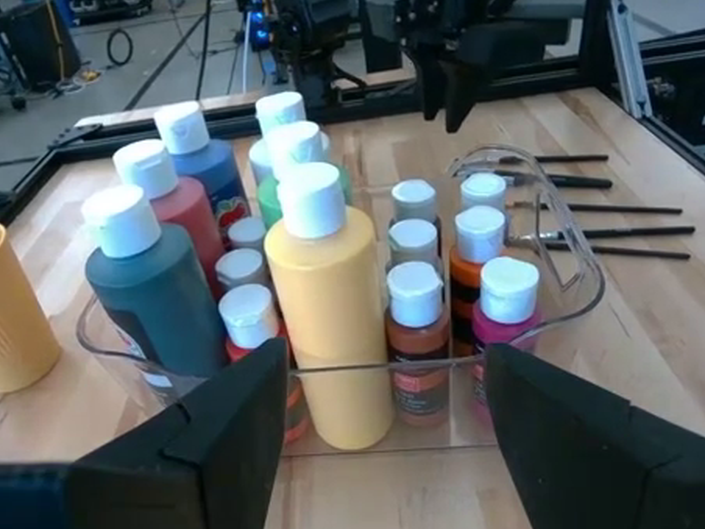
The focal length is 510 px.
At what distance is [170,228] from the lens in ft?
0.78

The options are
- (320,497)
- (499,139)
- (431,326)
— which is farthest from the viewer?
(499,139)

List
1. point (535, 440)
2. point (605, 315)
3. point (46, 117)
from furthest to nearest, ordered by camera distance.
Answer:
1. point (46, 117)
2. point (605, 315)
3. point (535, 440)

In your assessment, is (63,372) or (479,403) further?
(63,372)

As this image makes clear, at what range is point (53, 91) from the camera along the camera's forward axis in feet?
12.49

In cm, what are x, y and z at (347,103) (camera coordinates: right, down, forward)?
(-0.8, -21.4, 67.6)

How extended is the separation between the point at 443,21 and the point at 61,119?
361.3 centimetres

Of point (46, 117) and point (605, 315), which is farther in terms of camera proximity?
point (46, 117)

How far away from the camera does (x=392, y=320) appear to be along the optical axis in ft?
0.82

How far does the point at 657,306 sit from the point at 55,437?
417mm

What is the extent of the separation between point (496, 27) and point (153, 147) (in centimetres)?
29.5

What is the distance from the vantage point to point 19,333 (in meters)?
0.34

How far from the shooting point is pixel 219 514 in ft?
0.21

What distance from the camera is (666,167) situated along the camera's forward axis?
0.49m

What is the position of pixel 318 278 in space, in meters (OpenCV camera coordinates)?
(-0.014, 0.006, 0.208)

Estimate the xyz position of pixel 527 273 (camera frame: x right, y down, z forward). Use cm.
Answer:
(8.3, 0.5, 24.1)

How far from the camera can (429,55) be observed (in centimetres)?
50.3

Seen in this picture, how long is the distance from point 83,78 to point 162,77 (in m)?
0.79

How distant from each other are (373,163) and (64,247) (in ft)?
1.12

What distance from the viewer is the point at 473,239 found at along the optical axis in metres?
0.28

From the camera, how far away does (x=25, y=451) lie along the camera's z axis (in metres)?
0.32

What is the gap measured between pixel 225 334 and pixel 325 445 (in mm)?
92
